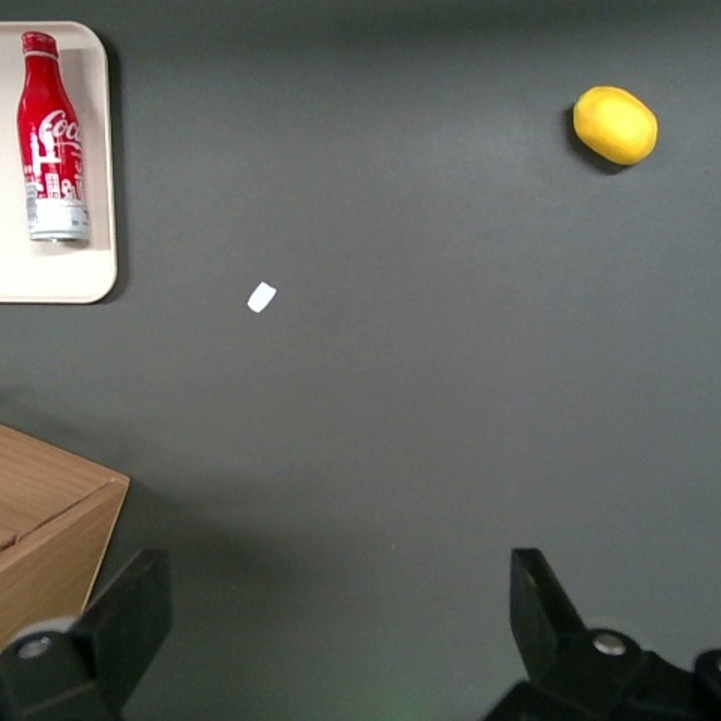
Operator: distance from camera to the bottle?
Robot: About 53.2 centimetres.
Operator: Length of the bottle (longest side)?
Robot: About 18.9 centimetres.
